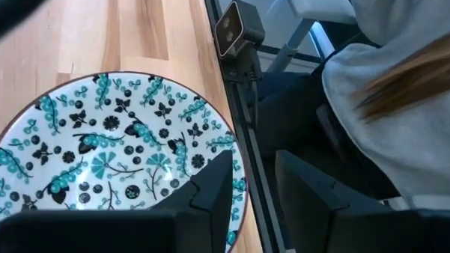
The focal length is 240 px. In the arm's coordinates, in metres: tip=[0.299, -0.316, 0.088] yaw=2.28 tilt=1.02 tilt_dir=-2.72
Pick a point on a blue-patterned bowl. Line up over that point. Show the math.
Blue-patterned bowl: pixel (108, 143)
Where the gripper would land: (193, 212)
Error right in the image ≈ -0.066 m
Error up in the image ≈ 0.024 m
Image right, in the arm's axes = (cos(yaw), sin(yaw)) = (cos(2.28), sin(2.28)) = (-0.651, 0.759)
Image up, in the arm's axes = (-sin(yaw), cos(yaw)) = (-0.759, -0.651)
Move = error right × image right + error up × image up = -0.066 × (-0.651, 0.759) + 0.024 × (-0.759, -0.651) = (0.025, -0.066) m
New position = tip + move = (0.299, -0.316) + (0.025, -0.066) = (0.324, -0.382) m
Length of the move = √(0.025² + (-0.066)²) = 0.071 m
Lined up already (within 0.02 m)? 0.071 ≥ 0.02, so no
